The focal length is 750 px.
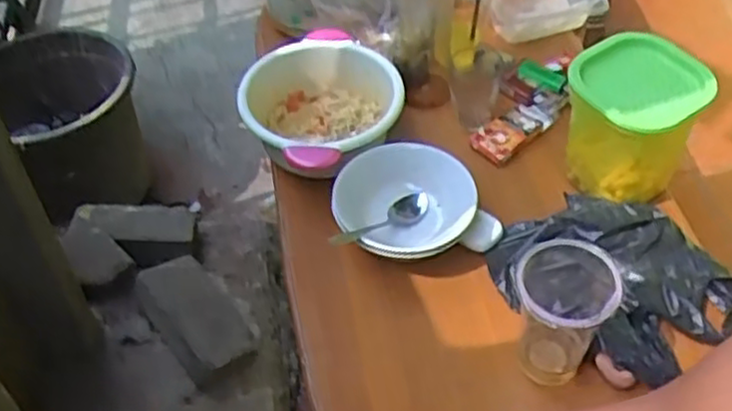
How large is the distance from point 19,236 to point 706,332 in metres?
0.769

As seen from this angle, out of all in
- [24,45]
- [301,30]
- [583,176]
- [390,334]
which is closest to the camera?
[390,334]

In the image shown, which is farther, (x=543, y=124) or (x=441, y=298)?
(x=543, y=124)

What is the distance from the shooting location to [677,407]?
37.2 cm

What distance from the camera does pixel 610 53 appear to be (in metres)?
0.824

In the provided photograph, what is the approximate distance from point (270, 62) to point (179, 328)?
1.350 feet

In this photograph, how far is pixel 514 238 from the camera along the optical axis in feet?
2.756

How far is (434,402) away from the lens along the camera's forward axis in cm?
73.2

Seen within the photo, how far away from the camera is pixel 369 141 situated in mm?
867

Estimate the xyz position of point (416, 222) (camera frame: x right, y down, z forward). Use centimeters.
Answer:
(5.6, 2.0, 83.9)

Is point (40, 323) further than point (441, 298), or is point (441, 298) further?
point (40, 323)

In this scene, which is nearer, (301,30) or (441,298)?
(441,298)

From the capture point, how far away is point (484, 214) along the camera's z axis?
0.841 m

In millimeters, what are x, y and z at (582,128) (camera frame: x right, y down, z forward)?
(248, -88, 858)

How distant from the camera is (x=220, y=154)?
157.9 centimetres

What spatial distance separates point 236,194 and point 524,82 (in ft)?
2.371

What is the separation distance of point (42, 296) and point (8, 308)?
0.046 meters

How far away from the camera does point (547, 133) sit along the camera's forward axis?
37.80 inches

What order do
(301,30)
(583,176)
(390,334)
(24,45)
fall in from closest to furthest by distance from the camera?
1. (390,334)
2. (583,176)
3. (301,30)
4. (24,45)

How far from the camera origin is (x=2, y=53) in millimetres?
1353

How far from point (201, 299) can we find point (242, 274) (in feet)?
0.505

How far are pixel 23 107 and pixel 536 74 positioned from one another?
96.5cm

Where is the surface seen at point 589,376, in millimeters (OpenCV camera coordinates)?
(216, 165, 724)
